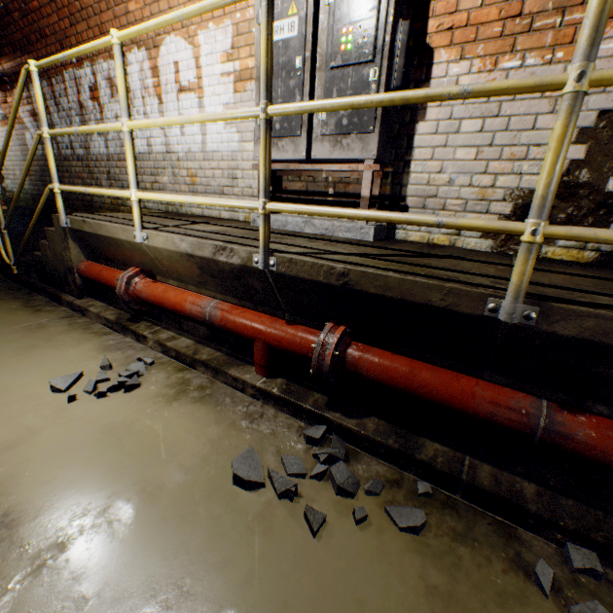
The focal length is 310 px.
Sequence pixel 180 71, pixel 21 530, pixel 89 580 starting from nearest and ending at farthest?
pixel 89 580, pixel 21 530, pixel 180 71

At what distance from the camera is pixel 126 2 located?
3585 mm

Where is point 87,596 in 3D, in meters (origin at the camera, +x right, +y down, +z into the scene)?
(-0.74, 0.98, 1.06)

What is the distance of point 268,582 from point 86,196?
252 inches

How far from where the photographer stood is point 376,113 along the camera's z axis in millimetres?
2298

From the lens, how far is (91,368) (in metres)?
2.35

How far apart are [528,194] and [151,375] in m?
3.02

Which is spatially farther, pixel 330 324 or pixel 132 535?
pixel 330 324

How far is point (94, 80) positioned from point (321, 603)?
620cm

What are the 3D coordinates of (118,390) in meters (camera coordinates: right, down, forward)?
(-1.27, 0.57, 2.11)

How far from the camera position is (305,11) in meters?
2.38

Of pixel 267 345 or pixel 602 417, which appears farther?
pixel 267 345

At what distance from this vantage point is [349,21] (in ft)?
7.27

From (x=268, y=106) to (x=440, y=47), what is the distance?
63.2 inches

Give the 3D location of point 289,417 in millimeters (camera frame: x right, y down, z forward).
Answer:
(-107, 697, 1954)

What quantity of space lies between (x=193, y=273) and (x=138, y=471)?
4.59 ft

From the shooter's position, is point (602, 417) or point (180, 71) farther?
point (180, 71)

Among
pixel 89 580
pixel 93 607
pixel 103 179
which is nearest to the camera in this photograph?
pixel 93 607

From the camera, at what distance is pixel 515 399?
1.36m

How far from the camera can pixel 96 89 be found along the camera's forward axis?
4.45 metres

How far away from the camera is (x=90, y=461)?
5.14 ft

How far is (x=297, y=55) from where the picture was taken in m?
2.50

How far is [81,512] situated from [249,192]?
3.09 meters
